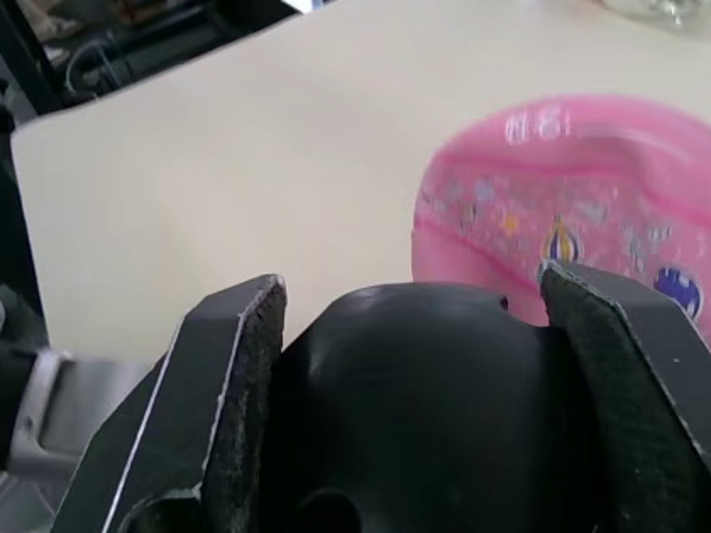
**Question:** Quick sanity check: the black handle located at 418,478 more than 10 cm out from the camera?
**Answer:** No

**Question:** What's the camera depth reading for the spot at pixel 468,472?
**Answer:** 7.0 cm

**Question:** Let me know the depth of the spot at pixel 667,347.
**Answer:** 6.7 cm

**Question:** Is it the spot at pixel 344,464 or the spot at pixel 63,132 that's farther from the camera?
**Answer:** The spot at pixel 63,132

**Question:** Work out how far the spot at pixel 344,464 is from the black handle located at 418,478.
**Answer:** 0.8 cm

**Question:** Estimate depth: the spot at pixel 457,479.
**Answer:** 6.9 cm

**Question:** For this image, determine the depth of the spot at pixel 185,327.
**Answer:** 7.6 cm

